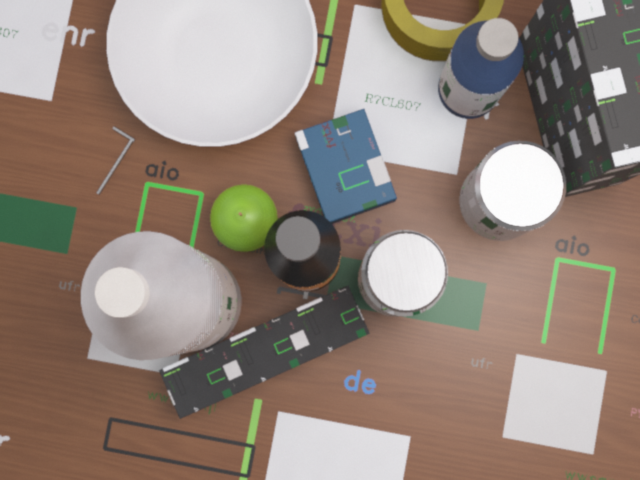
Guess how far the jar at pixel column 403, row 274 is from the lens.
76.4 cm
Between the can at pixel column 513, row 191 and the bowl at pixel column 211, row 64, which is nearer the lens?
the can
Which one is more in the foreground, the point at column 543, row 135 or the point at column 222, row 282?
the point at column 222, row 282
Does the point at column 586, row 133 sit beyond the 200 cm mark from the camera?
no
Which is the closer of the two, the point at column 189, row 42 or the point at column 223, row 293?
the point at column 223, row 293
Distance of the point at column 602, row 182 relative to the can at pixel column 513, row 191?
9.1 cm
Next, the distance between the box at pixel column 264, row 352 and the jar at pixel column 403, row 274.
16.8 cm
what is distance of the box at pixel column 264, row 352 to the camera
86.6 cm
